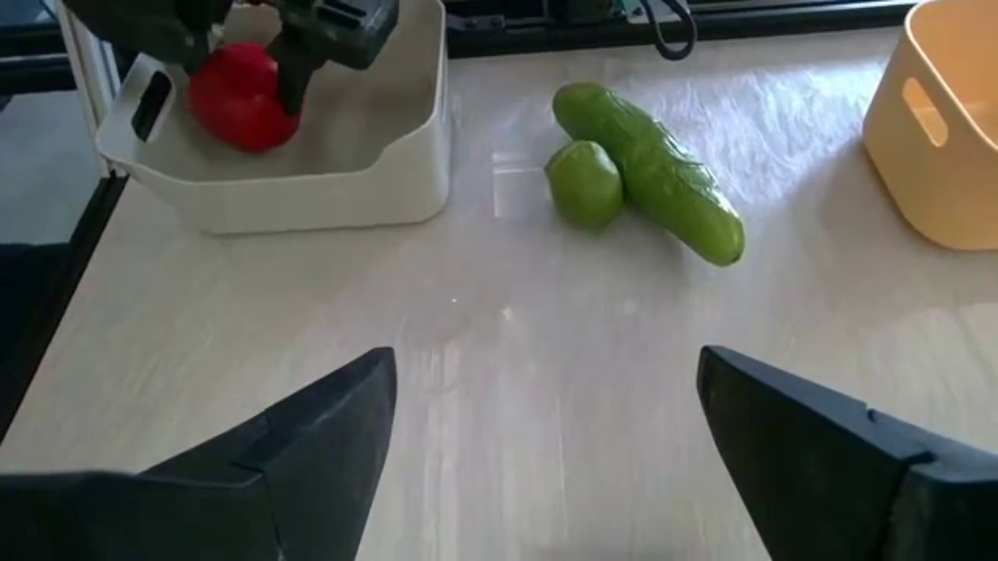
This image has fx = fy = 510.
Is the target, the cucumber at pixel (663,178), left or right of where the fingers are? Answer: Going by the photo, right.
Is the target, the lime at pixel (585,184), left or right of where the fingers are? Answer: Going by the photo, right.
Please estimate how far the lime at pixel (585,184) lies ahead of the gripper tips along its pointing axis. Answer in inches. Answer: The lime at pixel (585,184) is 8.1 in ahead.
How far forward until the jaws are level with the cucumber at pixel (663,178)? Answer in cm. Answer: The cucumber at pixel (663,178) is 20.4 cm ahead.
